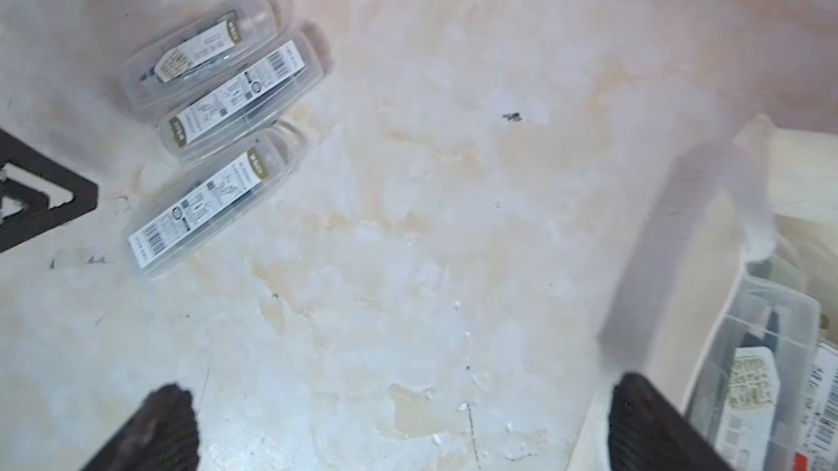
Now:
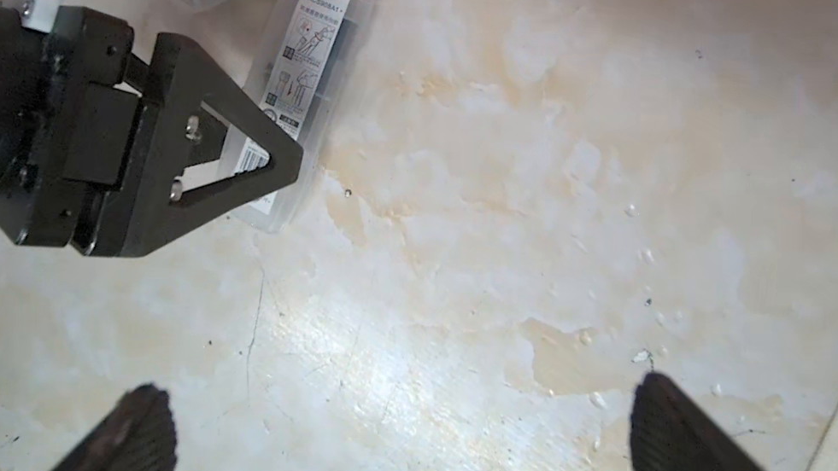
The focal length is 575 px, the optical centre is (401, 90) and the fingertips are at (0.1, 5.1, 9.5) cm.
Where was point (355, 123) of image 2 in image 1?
[282, 247]
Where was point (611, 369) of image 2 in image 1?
[444, 416]
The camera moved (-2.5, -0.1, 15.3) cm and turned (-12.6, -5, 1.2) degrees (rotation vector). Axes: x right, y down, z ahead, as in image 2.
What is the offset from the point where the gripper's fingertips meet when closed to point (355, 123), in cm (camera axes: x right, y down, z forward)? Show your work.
Match in image 1: (282, 247)
Lens distortion: small, but non-square pixels can throw off triangulation
Estimated depth ≈ 28.2 cm
Right of the camera = (x − centre x) × depth ÷ focal length = (355 − 401) × 28.2 ÷ 575 = -2.3 cm
Down from the camera = (y − centre y) × depth ÷ focal length = (123 − 90) × 28.2 ÷ 575 = 1.6 cm
From the fingertips = (right, down, depth) − fingertips = (-2.3, 1.6, 28.2) − (0.1, 5.1, 9.5) = (-2.4, -3.5, 18.7) cm
Between the fingers? no
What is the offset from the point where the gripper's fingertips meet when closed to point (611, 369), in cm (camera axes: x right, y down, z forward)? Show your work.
Match in image 1: (444, 416)
Lens distortion: small
Corrected for the turn = (444, 416) rotated by (12.6, 5, -1.2) degrees = (494, 266)
Shift in x = 494 − 611 = -117 px
Pixels from centre = 494 − 401 = 93 px
Depth = (focal length × move right − pixels from centre × move ahead) ÷ shift = (575 × (-2.5) − 93 × 15.3) ÷ (-117) = (-1437.5 − 1422.9) ÷ (-117) = -2860.4 ÷ (-117) = 24.4 cm
Right of the camera ≈ 8.9 cm
Down from the camera ≈ 11.1 cm
From the fingertips = (right, down, depth) − fingertips = (8.9, 11.1, 24.4) − (0.1, 5.1, 9.5) = (8.8, 6.0, 14.9) cm
Between the fingers? no
